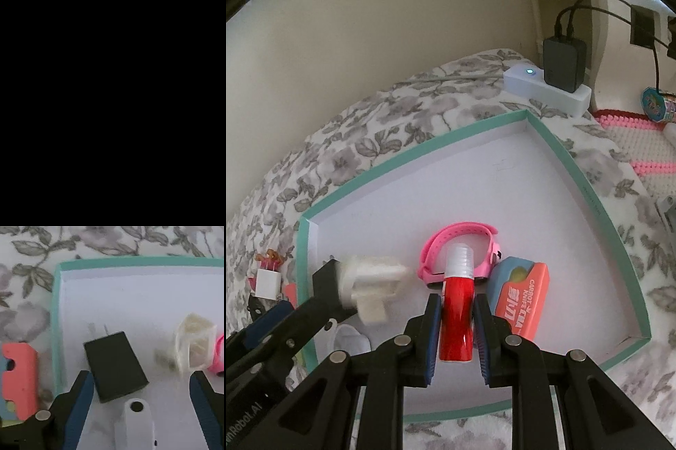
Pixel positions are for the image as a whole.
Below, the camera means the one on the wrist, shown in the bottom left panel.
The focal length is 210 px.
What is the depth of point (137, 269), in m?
0.223
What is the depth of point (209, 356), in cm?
17.8
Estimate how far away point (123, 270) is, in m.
0.221
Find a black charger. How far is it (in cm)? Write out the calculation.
Pixel: (115, 365)
Opposite edges: (104, 336), (125, 395)
Size in the image = sqrt((125 - 104)**2 + (395 - 336)**2) = 63 px
Actual size ~ 5.0 cm
Distance from the camera = focal length * actual size / size in the image = 210 * 5.0 / 63 = 16.7 cm
